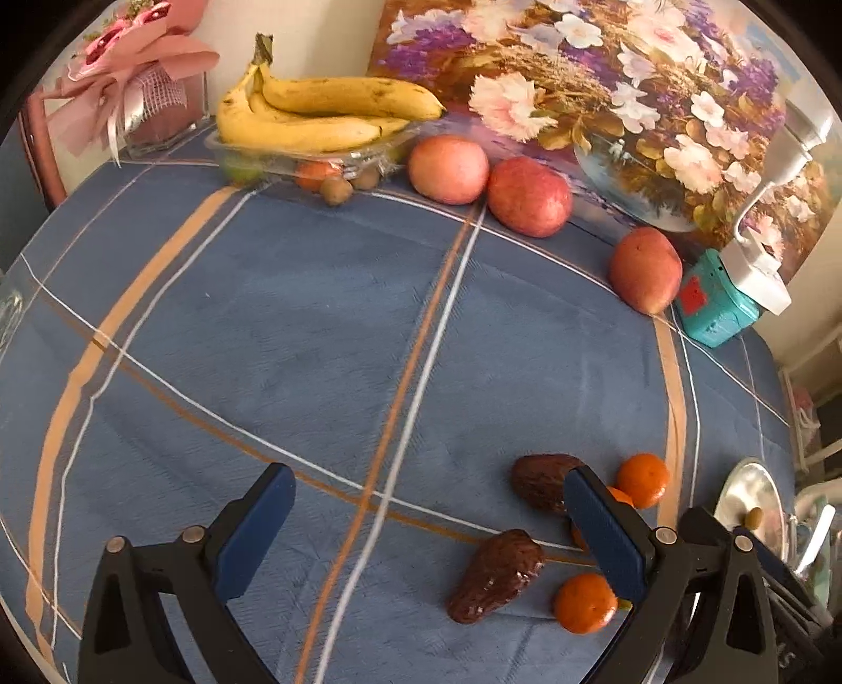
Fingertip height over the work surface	1 inch
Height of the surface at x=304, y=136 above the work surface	2 inches
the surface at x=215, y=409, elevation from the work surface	0 inches
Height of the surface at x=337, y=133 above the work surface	2 inches
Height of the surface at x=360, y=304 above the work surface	0 inches
